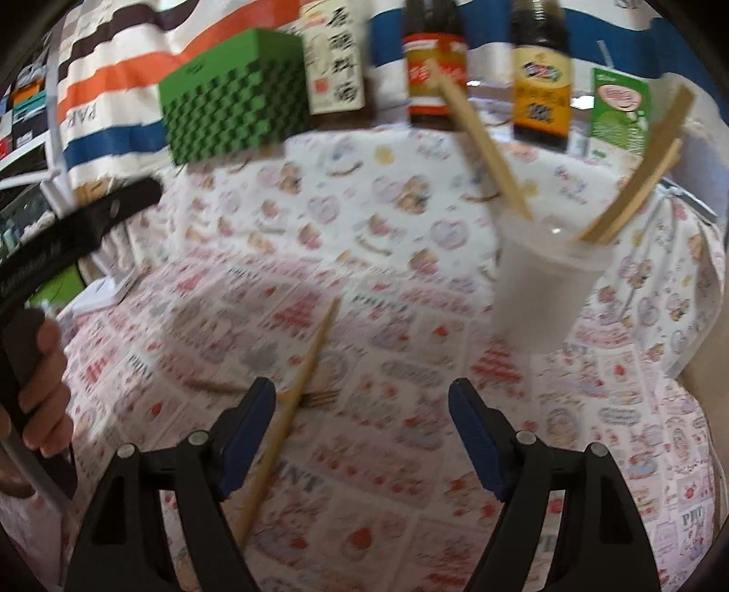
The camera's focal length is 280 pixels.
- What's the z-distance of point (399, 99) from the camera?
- 23.9 centimetres
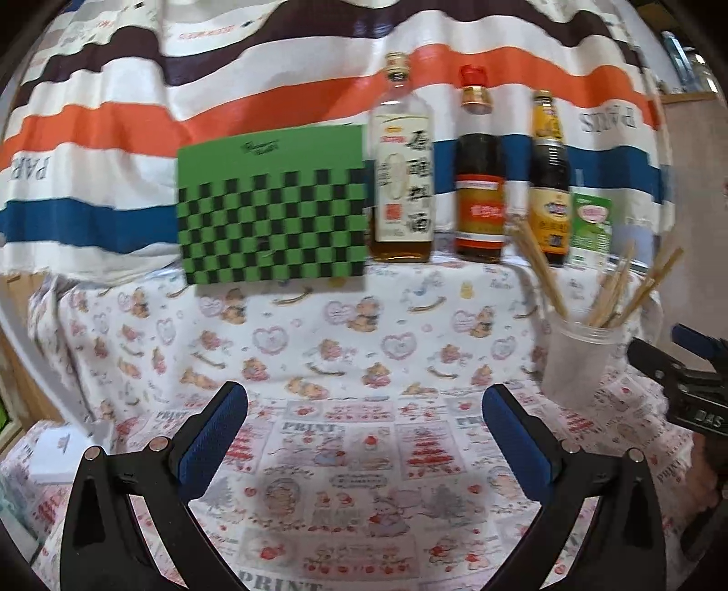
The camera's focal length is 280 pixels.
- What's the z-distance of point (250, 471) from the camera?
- 19.0 centimetres
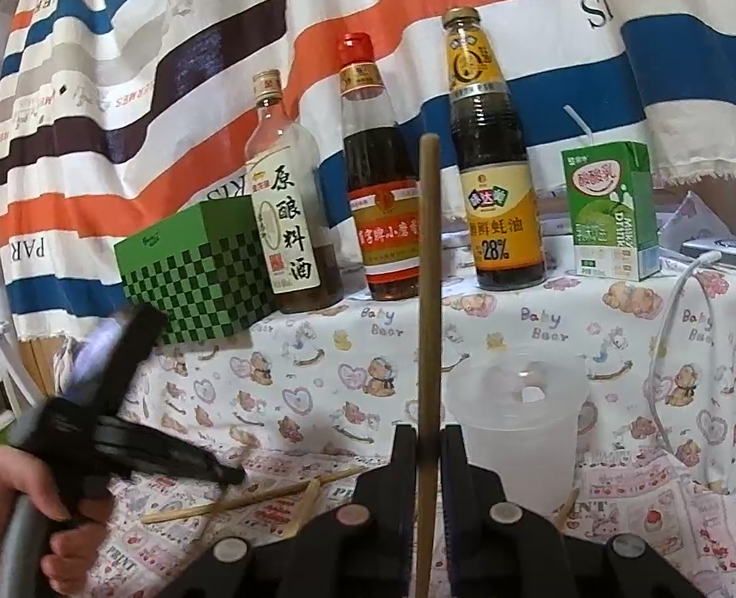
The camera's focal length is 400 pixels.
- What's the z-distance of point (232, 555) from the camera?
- 6.4 centimetres
